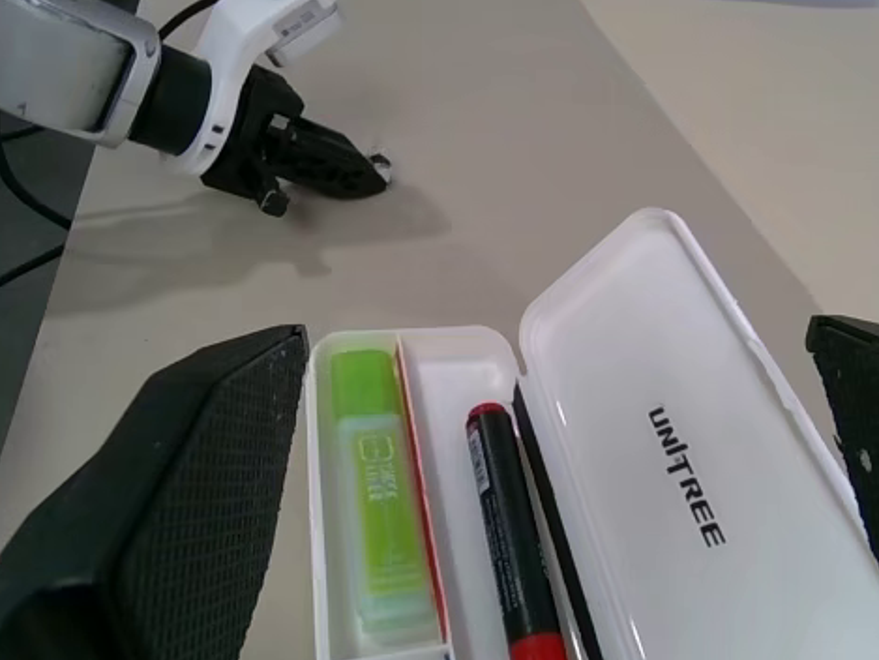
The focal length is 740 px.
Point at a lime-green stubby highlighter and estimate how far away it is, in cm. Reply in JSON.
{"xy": [385, 533], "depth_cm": 25.8}
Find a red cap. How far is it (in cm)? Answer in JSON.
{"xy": [538, 655], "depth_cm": 23.1}
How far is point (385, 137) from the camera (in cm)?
46.3
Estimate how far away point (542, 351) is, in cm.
29.3
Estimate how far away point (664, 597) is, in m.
0.23
